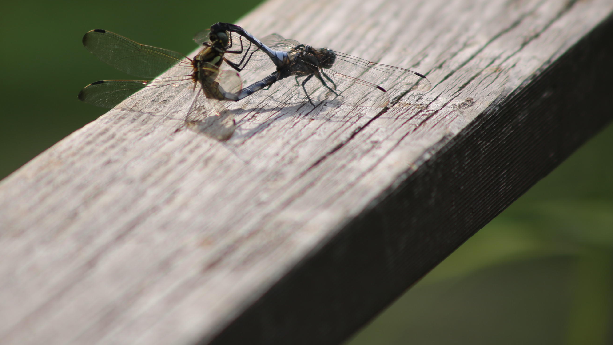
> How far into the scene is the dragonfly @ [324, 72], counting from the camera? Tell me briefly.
Approximately 251 millimetres.
